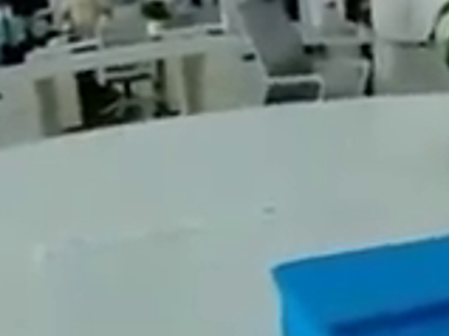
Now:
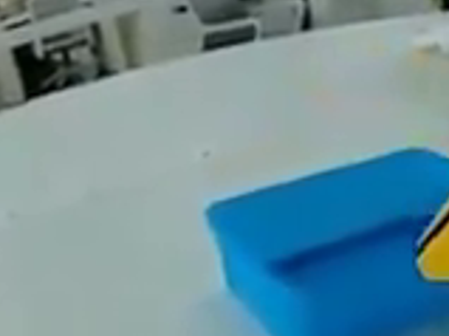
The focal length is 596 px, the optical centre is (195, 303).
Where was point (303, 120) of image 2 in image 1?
[364, 187]
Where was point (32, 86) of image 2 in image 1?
[91, 112]
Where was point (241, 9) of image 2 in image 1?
[306, 64]
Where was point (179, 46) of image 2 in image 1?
[242, 94]
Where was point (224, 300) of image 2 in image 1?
out of view
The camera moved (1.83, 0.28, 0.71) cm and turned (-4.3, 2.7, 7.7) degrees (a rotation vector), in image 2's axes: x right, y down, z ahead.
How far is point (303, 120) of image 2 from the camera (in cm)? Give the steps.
Same point in image 1: (364, 187)
Lens distortion: too large to triangulate
Depth by eye ≈ 64.1 cm
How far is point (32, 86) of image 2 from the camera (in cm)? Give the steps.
Same point in image 1: (91, 112)
Lens distortion: too large to triangulate
Depth by eye ≈ 457.7 cm
